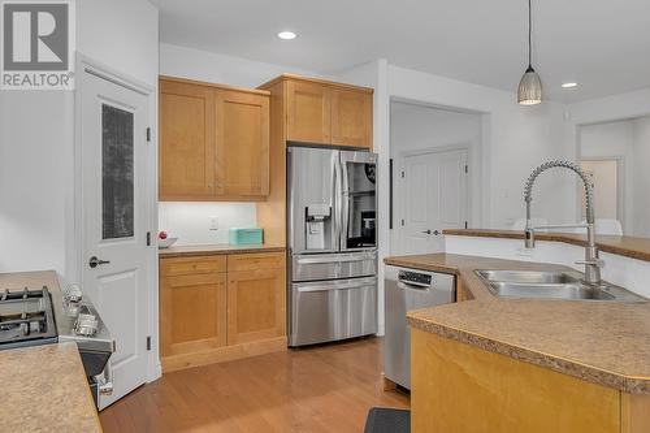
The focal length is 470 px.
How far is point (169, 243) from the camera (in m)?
3.738
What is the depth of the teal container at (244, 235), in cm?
419.9
